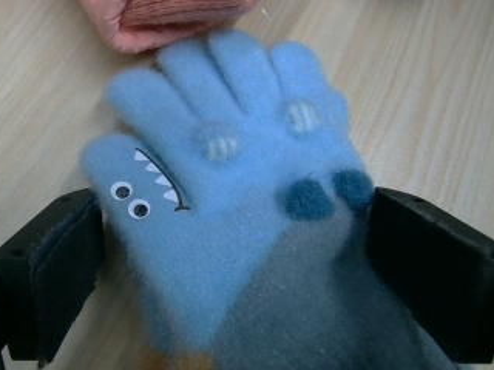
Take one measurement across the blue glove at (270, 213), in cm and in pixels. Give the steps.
Real size ≈ 6.8 cm
Opposite edges: (130, 260), (369, 181)
Size in pixels = √((369 - 130)² + (260 - 181)²) = 252 px
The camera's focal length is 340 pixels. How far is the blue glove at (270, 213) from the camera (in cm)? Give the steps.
Distance = focal length × real size / size in pixels = 340 × 6.8 / 252 = 9.2 cm
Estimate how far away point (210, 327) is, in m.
0.074
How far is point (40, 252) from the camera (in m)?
0.062
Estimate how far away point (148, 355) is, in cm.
9.5
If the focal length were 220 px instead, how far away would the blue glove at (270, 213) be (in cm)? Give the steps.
Distance = focal length × real size / size in pixels = 220 × 6.8 / 252 = 5.9 cm
